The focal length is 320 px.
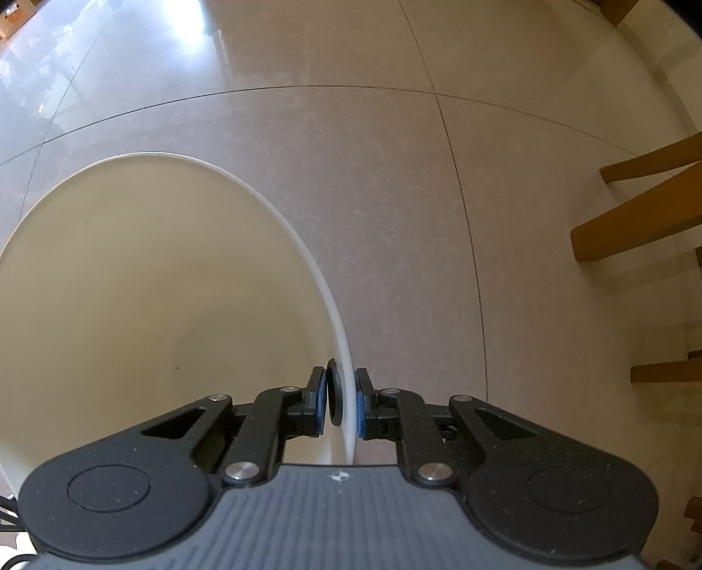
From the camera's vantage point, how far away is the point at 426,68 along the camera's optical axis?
0.54 meters

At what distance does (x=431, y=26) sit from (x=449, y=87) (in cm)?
24.7

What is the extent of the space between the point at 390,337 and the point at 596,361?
0.42 metres

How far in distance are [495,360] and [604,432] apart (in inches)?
13.52

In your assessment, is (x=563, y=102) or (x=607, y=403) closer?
(x=607, y=403)

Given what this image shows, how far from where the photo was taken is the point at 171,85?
1.559 ft

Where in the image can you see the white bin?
[132, 272]

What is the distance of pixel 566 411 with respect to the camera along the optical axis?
0.46 metres

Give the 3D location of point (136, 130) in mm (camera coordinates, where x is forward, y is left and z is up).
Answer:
(454, 375, 310)

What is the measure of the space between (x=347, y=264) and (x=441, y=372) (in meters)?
0.20

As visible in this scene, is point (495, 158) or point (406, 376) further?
point (495, 158)

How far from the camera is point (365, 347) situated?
0.44 m

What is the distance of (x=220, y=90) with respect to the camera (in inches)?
18.98

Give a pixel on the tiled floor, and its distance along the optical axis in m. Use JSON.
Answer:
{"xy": [395, 197], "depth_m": 0.477}

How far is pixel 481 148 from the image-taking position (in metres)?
0.52

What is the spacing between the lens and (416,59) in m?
0.54

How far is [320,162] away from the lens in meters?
0.47

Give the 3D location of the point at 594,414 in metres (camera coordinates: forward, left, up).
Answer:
(0.460, -0.485, -0.220)

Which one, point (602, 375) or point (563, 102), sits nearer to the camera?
point (602, 375)
